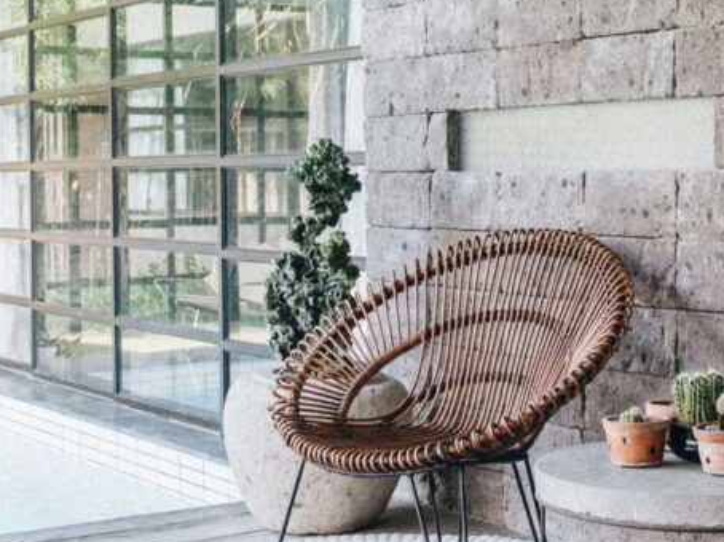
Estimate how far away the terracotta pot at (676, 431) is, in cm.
323.6
